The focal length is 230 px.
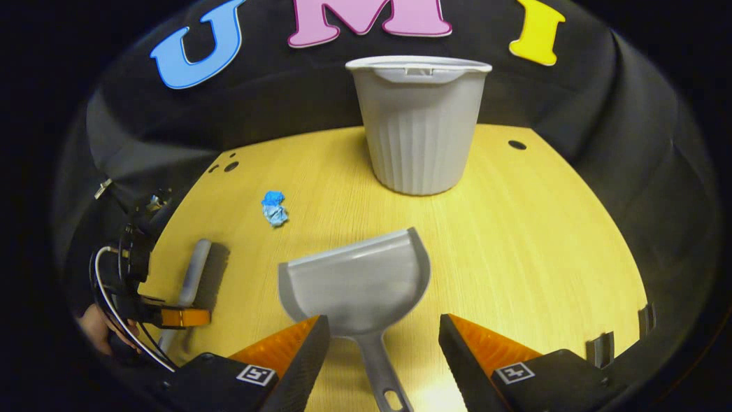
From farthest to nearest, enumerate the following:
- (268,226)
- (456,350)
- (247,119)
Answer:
(247,119), (268,226), (456,350)

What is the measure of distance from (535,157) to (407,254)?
455 mm

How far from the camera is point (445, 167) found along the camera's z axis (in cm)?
33.6

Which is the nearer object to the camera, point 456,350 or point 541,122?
point 456,350

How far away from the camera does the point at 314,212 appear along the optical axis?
15.62 inches

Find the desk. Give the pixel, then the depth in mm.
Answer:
(533, 239), 281 mm

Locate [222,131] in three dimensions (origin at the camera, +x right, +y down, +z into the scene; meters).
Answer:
(-0.465, -0.280, 0.579)

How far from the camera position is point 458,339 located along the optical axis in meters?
0.096

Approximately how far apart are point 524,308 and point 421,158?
28.5 centimetres

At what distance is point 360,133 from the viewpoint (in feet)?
1.927

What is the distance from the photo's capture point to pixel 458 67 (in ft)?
0.635

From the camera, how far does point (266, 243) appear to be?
357 mm

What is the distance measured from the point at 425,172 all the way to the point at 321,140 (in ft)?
1.173

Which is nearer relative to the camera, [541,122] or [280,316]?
[280,316]

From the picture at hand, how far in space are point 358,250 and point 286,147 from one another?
0.443m

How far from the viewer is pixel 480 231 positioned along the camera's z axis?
31.3 centimetres

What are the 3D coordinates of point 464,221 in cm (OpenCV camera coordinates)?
(15.8, 2.6, 33.4)

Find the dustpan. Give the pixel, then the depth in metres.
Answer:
(359, 280), 0.280 metres

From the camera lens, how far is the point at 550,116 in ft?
1.564
